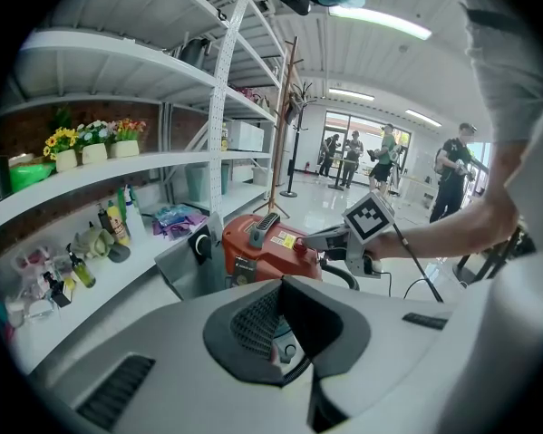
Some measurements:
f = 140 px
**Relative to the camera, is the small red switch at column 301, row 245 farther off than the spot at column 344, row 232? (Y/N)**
Y

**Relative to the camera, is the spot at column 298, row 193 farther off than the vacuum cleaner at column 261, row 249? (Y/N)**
Y

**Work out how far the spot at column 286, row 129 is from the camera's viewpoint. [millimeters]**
2093 mm

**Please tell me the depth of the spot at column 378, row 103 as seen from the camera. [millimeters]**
2780 mm

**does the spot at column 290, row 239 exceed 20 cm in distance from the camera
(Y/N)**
Y

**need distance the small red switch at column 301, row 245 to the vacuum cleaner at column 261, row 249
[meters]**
0.100 m

